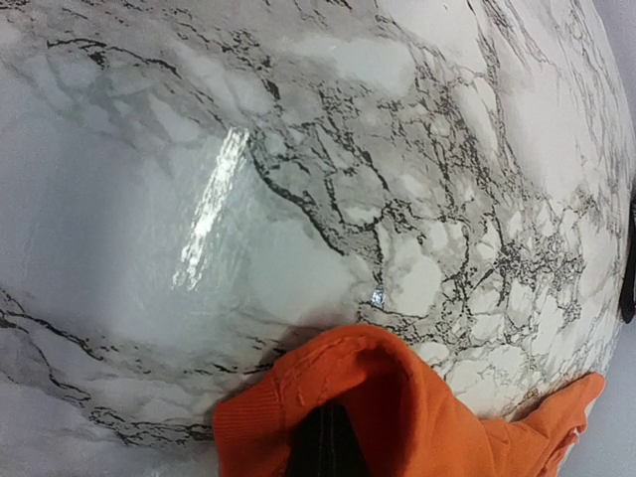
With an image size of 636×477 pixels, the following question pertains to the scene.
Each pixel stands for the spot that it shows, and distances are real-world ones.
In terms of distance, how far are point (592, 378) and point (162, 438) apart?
0.52 metres

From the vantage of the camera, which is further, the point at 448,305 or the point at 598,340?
the point at 598,340

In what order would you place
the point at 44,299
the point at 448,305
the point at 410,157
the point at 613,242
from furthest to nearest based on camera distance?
the point at 613,242, the point at 448,305, the point at 410,157, the point at 44,299

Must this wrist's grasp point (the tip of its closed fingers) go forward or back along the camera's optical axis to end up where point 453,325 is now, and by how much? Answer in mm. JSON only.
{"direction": "forward", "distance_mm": 32}

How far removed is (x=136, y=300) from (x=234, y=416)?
0.126 ft

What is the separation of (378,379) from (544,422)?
258 millimetres

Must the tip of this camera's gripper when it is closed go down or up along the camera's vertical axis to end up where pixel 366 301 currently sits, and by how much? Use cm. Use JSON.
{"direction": "up", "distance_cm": 3.6}

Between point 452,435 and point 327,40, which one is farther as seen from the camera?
point 452,435

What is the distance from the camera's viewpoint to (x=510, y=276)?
0.14 meters

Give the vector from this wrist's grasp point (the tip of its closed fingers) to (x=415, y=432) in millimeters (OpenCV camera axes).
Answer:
(29, 9, 3)

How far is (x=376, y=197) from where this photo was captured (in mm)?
93

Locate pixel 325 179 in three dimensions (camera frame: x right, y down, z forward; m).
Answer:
(0.000, -0.017, 0.084)

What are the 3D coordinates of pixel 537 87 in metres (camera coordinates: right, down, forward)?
(0.112, -0.083, 0.138)

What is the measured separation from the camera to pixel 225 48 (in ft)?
0.21

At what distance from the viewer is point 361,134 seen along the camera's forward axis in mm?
87

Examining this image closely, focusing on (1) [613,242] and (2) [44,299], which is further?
(1) [613,242]

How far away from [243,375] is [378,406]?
4.7cm

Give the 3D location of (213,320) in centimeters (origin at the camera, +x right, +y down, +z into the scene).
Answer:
(-2.6, 1.8, 7.5)

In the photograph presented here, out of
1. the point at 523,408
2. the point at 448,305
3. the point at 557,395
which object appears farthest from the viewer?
the point at 557,395

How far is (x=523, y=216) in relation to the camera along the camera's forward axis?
14.3cm

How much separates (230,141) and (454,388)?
5.38 inches

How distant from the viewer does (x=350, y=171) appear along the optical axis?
0.286 feet

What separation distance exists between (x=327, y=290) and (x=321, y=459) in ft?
0.14

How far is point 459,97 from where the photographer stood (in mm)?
106

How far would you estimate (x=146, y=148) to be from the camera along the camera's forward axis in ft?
0.20

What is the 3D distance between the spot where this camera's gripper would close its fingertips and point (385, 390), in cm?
2.1

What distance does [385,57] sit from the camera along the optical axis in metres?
0.09
